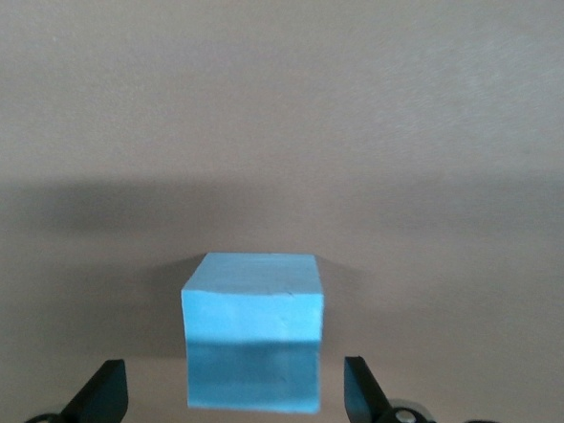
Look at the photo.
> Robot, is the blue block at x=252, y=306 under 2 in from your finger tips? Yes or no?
yes
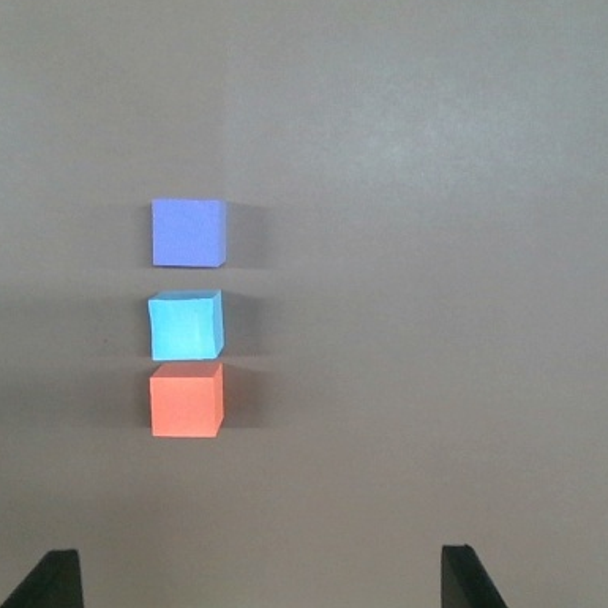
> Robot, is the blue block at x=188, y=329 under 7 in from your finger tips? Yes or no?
no
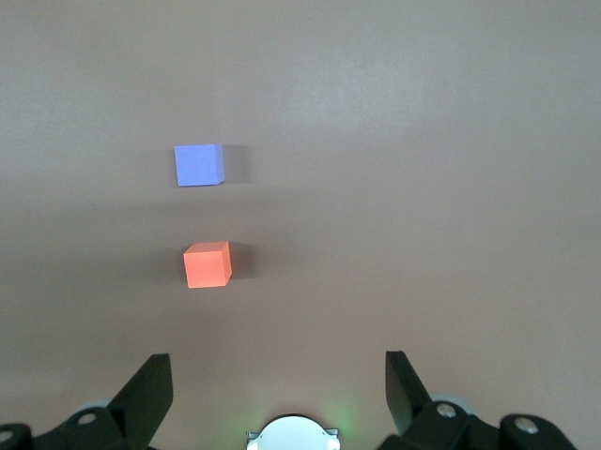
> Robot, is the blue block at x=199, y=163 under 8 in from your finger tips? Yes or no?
no
